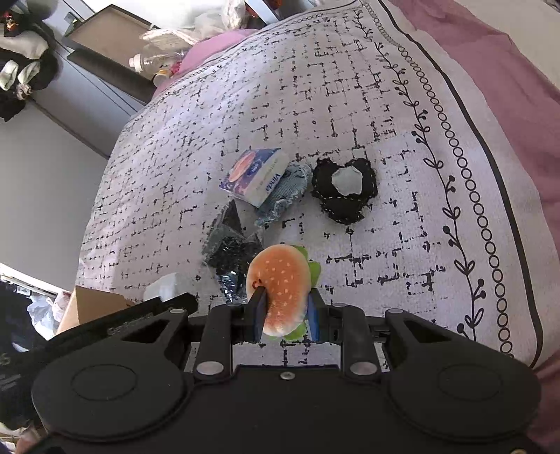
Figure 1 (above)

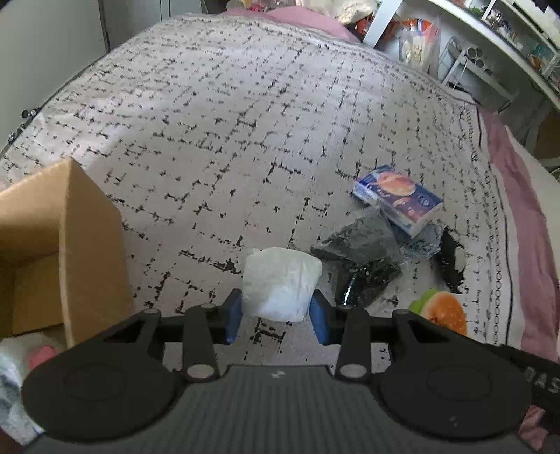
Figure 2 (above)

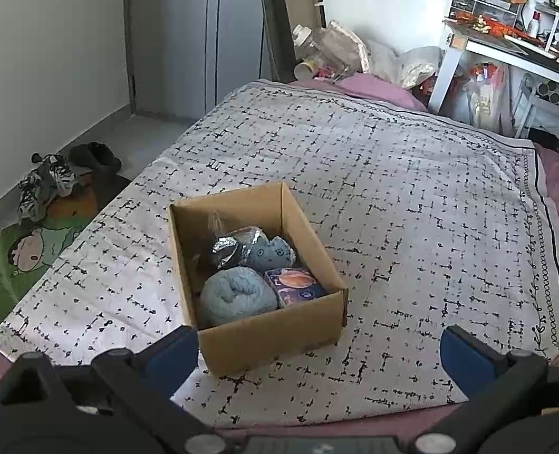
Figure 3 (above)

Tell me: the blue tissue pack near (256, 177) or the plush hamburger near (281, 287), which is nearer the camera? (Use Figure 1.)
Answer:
Going with the plush hamburger.
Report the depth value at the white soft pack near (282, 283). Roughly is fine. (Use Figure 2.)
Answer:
14 cm.
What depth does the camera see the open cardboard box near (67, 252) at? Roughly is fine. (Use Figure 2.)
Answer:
Maybe 10 cm.
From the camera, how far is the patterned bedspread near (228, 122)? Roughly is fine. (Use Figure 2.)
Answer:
27 cm, roughly.
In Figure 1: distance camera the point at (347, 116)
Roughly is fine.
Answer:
25 cm, roughly.
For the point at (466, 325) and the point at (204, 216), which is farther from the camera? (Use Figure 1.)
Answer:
the point at (204, 216)
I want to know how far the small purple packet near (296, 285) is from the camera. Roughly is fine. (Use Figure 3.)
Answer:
Depth: 42 cm.
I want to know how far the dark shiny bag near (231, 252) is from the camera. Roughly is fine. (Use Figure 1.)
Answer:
Looks like 21 cm.
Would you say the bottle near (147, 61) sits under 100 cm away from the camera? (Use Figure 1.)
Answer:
Yep
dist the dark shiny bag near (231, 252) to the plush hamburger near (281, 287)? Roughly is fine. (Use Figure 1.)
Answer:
Roughly 9 cm.
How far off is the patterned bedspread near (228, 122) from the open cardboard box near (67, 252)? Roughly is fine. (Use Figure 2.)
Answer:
Close to 22 cm.
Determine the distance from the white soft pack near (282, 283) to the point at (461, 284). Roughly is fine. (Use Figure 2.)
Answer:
Around 19 cm, point to point.
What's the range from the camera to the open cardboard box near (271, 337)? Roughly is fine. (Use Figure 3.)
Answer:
Around 38 cm.
